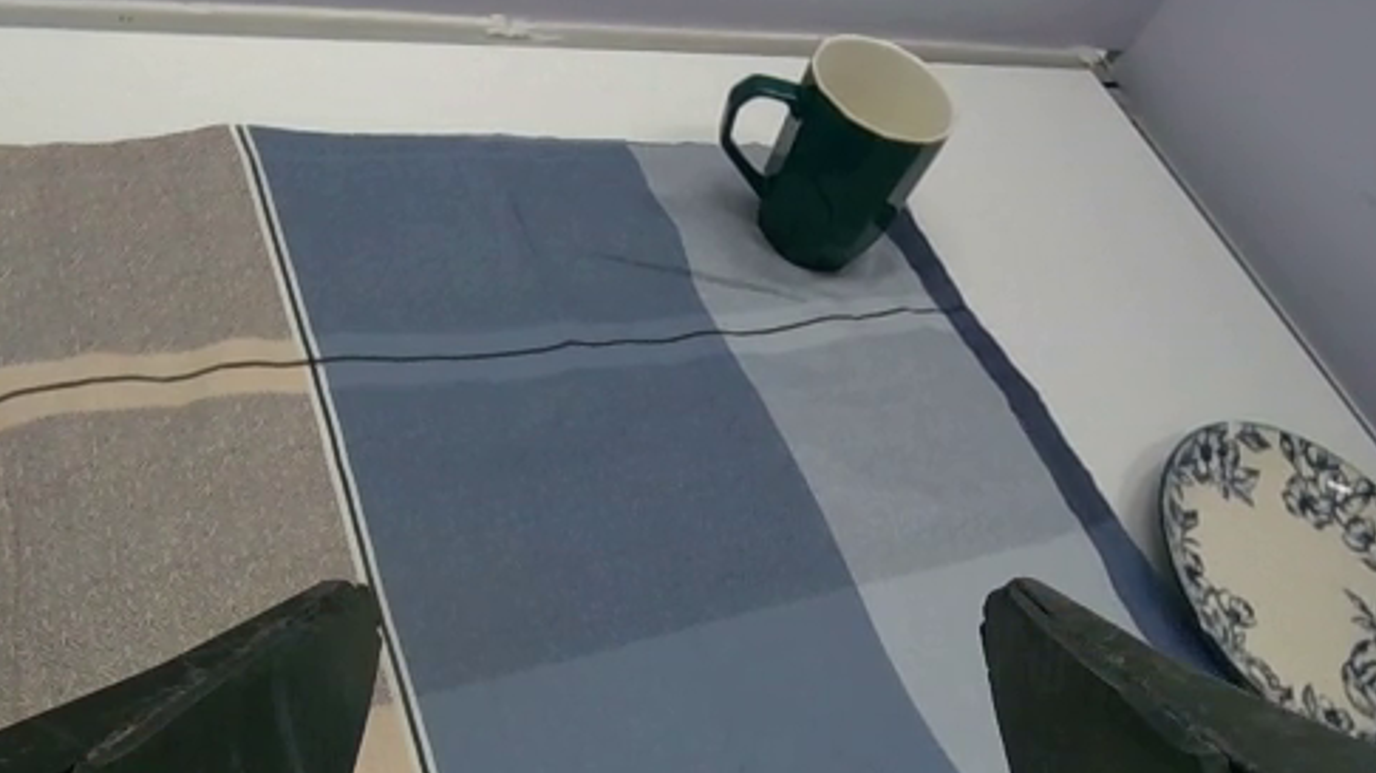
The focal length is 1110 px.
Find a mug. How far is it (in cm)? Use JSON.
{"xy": [870, 111], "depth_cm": 58.0}
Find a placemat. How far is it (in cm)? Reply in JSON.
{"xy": [680, 502], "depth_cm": 51.0}
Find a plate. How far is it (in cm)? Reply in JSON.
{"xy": [1317, 587], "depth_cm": 63.7}
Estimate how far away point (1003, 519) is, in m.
0.577
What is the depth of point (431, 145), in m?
0.579
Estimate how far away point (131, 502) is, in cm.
41.7
